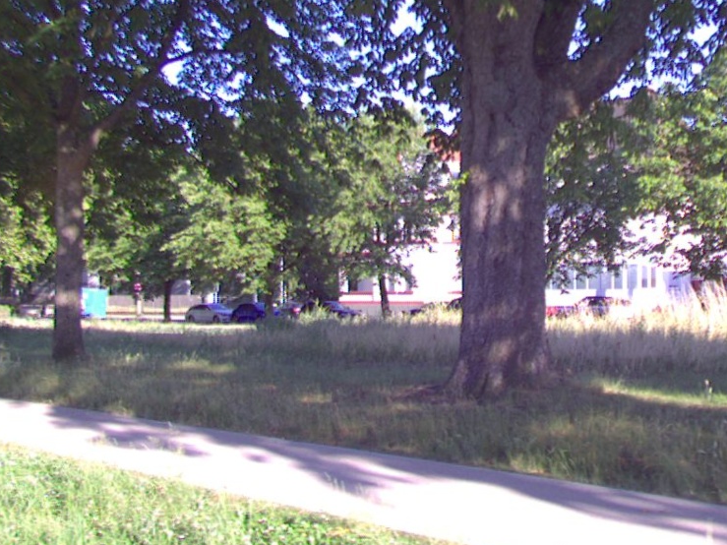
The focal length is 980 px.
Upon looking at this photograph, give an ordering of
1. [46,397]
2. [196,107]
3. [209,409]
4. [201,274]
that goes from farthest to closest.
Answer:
[201,274]
[196,107]
[46,397]
[209,409]

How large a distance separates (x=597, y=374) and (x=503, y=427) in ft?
16.0

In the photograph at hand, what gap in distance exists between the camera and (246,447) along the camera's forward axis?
10.5m

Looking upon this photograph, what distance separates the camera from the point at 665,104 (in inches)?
677

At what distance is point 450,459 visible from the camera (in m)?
8.95

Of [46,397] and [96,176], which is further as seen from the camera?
[96,176]

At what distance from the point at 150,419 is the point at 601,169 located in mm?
8350

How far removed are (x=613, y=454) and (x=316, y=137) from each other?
13.6 m

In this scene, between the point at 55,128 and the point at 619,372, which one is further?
the point at 55,128

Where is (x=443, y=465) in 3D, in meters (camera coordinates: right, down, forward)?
(0.73, 1.70, 8.85)

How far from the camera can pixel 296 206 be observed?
20.1 m

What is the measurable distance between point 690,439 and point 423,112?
6266mm

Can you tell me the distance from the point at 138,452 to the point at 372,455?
117 inches

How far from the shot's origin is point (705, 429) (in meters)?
9.01

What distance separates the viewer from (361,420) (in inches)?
439

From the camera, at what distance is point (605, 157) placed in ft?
52.7

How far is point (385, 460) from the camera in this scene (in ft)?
30.3

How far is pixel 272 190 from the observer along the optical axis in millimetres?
19876

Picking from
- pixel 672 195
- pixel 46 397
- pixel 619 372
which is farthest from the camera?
pixel 672 195

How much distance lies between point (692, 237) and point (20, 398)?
79.3 feet

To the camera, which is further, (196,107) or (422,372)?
(196,107)

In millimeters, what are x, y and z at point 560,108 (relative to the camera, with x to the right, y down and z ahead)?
(2237, -1806, 10928)

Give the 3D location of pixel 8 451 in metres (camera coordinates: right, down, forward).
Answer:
(-3.90, 1.94, 11.55)
